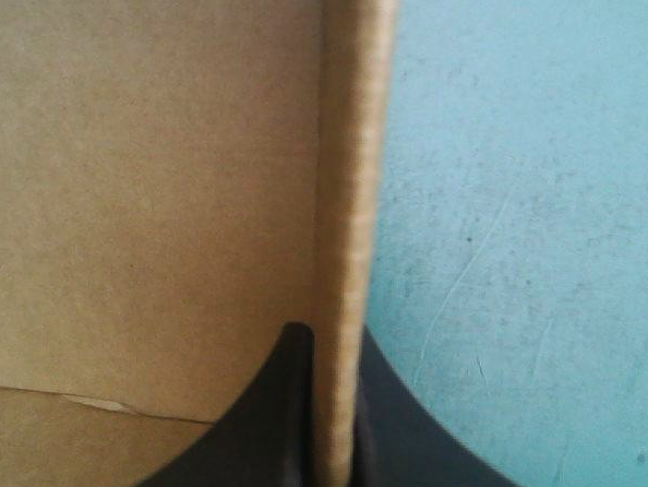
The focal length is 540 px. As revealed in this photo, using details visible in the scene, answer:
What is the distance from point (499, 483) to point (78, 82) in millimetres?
148

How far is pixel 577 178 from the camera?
0.237m

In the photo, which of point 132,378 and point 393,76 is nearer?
point 132,378

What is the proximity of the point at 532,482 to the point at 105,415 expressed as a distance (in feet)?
0.577

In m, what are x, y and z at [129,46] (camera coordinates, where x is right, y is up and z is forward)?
(-0.055, 0.056, 0.151)

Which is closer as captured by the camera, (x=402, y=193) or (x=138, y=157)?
(x=138, y=157)

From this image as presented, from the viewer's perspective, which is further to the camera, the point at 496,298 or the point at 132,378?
the point at 496,298

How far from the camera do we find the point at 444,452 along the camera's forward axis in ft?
0.241

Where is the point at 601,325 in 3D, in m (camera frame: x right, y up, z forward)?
(0.119, -0.035, 0.236)

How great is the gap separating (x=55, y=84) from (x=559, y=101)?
0.199 m

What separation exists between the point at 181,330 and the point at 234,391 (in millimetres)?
27

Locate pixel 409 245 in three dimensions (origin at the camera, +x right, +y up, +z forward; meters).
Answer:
(0.038, -0.001, 0.239)

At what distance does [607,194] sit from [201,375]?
0.184m

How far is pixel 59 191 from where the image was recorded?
6.43 inches

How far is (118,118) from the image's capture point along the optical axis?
0.157 metres

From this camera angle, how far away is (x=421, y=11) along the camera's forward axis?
0.239 m

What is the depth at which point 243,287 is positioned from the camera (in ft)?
0.551

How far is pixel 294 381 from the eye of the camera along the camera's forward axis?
0.093m

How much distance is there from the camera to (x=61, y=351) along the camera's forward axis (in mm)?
178

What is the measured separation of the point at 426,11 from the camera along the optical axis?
239 millimetres

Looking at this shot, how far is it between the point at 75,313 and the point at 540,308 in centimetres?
18.4
